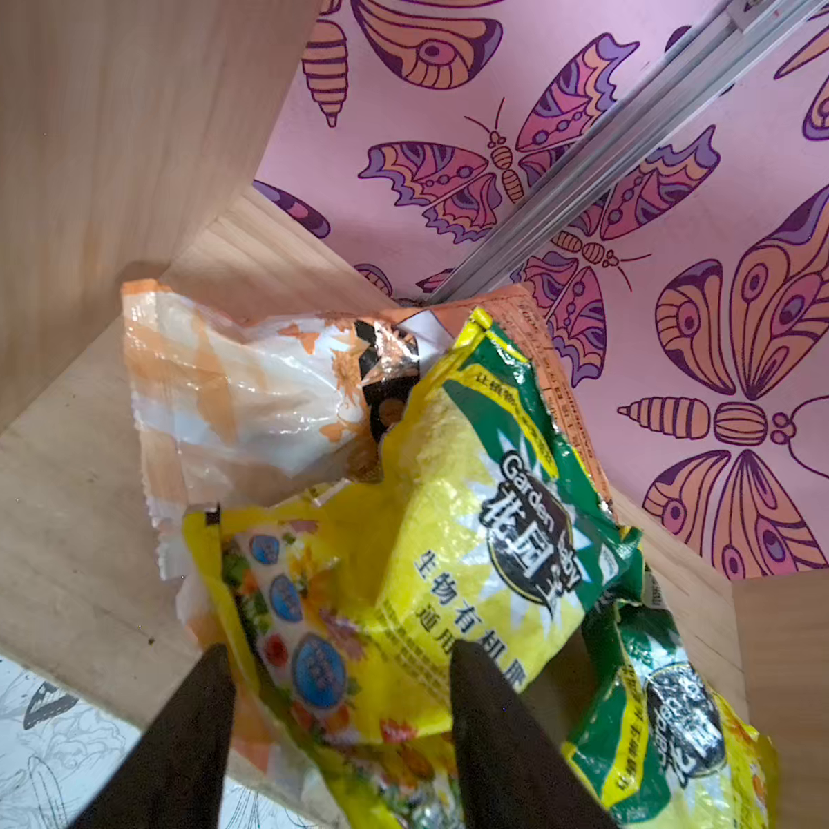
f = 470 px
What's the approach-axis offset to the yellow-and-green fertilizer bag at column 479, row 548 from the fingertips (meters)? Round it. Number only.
0.04

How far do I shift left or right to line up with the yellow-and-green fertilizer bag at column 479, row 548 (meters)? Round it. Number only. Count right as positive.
+0.04

